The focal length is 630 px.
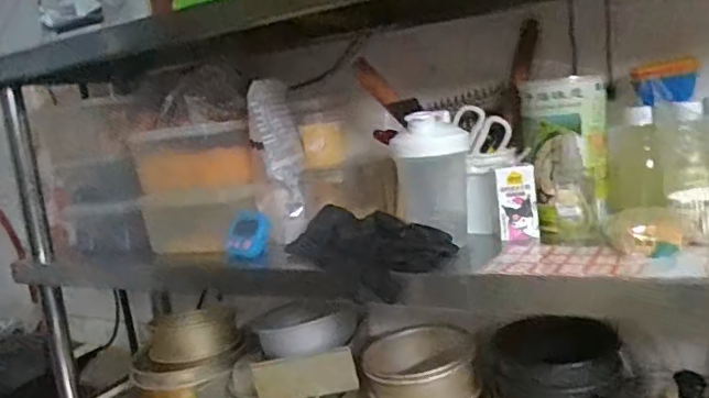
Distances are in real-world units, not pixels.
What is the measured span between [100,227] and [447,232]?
605 millimetres

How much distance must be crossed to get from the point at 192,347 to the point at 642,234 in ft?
2.663

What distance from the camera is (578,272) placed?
1.942ft

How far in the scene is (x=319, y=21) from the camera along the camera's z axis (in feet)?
2.987

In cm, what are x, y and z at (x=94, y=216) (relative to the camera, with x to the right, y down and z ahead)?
(-43.2, 2.8, 103.7)

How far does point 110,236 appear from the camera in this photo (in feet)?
3.397

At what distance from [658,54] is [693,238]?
263 millimetres

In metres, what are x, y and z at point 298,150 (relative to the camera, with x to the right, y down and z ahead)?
(-0.081, -0.072, 0.913)

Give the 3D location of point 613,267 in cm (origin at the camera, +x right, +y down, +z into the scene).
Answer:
(24.6, 6.5, 59.4)

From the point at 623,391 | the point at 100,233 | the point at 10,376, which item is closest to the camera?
the point at 623,391

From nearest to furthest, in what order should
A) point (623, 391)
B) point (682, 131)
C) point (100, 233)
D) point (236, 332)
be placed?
point (682, 131)
point (623, 391)
point (100, 233)
point (236, 332)

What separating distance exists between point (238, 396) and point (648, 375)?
2.020ft

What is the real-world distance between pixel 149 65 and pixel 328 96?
1.441ft

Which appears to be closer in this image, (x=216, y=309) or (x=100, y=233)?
(x=100, y=233)

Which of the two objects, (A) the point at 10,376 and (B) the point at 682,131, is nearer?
(B) the point at 682,131

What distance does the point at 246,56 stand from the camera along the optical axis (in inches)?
38.08

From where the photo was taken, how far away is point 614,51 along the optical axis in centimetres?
78.9

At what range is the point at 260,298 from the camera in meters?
1.130

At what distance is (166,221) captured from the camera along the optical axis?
936mm

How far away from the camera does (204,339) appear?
1140 millimetres

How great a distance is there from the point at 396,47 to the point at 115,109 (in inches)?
18.16

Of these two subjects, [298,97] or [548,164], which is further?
[298,97]

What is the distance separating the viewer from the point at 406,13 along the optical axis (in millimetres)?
923
